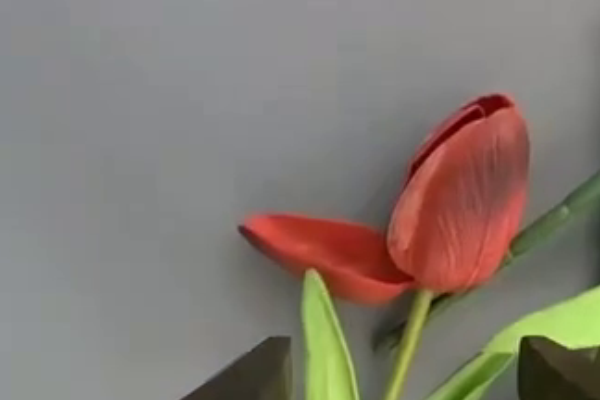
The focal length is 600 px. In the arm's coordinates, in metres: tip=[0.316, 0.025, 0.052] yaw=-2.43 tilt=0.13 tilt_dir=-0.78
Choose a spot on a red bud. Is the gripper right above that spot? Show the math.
Red bud: at (463, 195)
Going straight down, the gripper lands at: (408, 298)
Gap right in the image ≈ 0.011 m
Gap up in the image ≈ 0.027 m
Image right, in the arm's axes = (cos(yaw), sin(yaw)) = (cos(-2.43), sin(-2.43)) = (-0.757, -0.653)
Image up, in the arm's axes = (-sin(yaw), cos(yaw)) = (0.653, -0.757)
Move = gap right × image right + gap up × image up = 0.011 × (-0.757, -0.653) + 0.027 × (0.653, -0.757) = (0.009, -0.028) m
Goal = tip + move = (0.316, 0.025) + (0.009, -0.028) = (0.325, -0.003) m
Distance to move = √(0.009² + (-0.028)²) = 0.029 m
Lined up (within 0.02 m)? 0.029 ≥ 0.02, so no
